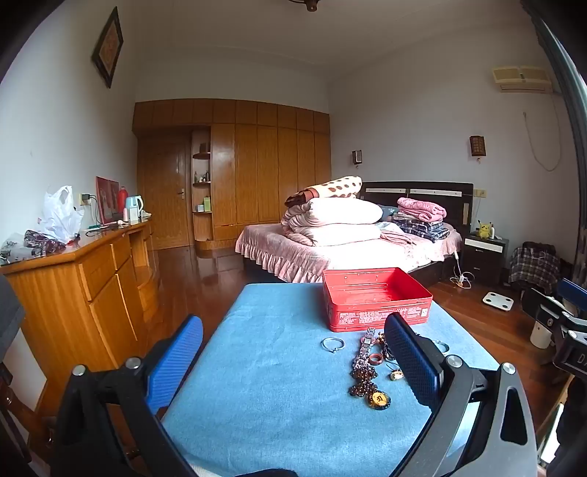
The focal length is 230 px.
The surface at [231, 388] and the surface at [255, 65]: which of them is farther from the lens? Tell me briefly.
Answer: The surface at [255, 65] is the more distant one.
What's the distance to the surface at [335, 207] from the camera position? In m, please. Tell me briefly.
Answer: I'd say 1.44 m.
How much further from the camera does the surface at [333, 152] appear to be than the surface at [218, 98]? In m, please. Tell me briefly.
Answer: 1.07 m behind.
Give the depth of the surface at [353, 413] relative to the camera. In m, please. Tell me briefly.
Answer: It's 0.25 m away.
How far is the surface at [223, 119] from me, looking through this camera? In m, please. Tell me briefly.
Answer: The surface at [223, 119] sits about 3.12 m away.
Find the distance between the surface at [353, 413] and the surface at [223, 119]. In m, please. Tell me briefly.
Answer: I get 3.92 m.
